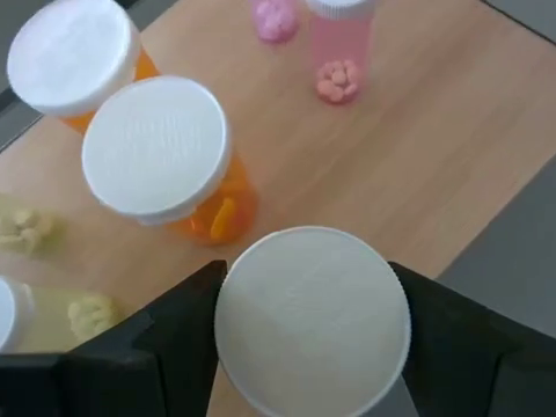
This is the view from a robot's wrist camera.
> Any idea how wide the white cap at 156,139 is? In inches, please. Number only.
1.7
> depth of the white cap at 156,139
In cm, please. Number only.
11.1
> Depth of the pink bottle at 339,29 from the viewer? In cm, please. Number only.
13.3
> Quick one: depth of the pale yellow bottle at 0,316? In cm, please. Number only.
10.9
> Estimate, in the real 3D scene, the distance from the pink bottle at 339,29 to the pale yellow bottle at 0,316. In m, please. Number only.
0.143
